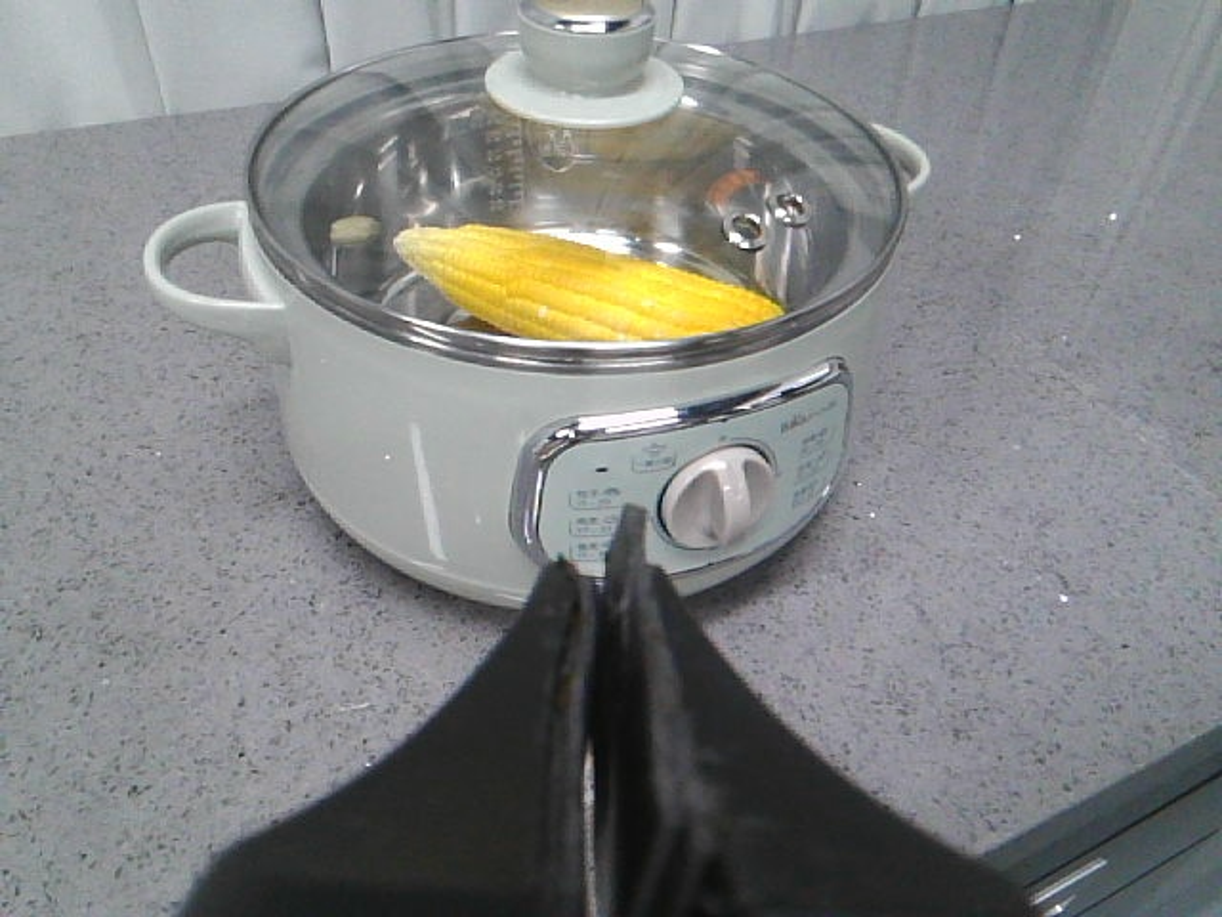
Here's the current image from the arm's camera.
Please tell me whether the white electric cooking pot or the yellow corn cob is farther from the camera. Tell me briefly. The yellow corn cob is farther.
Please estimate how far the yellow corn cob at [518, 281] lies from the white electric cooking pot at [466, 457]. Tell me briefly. Around 11 centimeters.
